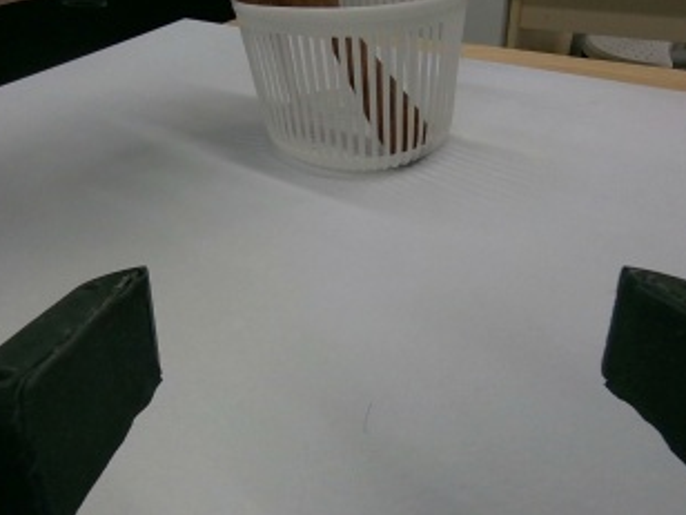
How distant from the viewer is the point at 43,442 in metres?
0.06

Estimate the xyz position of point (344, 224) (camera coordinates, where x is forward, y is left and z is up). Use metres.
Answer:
(0.264, -0.001, 0.018)

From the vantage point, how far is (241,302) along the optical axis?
225mm

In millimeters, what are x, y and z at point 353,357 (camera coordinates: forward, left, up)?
(195, -4, -40)

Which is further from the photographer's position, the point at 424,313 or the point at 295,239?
the point at 295,239

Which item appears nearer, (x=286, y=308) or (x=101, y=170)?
(x=286, y=308)

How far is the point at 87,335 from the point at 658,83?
45.5 centimetres

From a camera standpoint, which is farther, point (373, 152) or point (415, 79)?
point (373, 152)

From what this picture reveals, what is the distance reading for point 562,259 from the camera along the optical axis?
227 mm

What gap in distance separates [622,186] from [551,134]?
0.07 metres

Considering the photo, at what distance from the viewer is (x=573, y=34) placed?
5.925 feet

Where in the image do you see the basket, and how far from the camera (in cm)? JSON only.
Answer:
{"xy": [355, 81], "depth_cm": 25.6}

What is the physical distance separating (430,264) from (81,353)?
0.598ft

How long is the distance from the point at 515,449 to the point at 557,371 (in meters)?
0.04

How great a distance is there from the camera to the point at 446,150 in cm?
31.3

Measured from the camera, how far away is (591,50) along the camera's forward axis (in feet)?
5.76

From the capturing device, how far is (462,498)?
0.493 feet

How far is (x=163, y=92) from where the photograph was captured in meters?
0.44
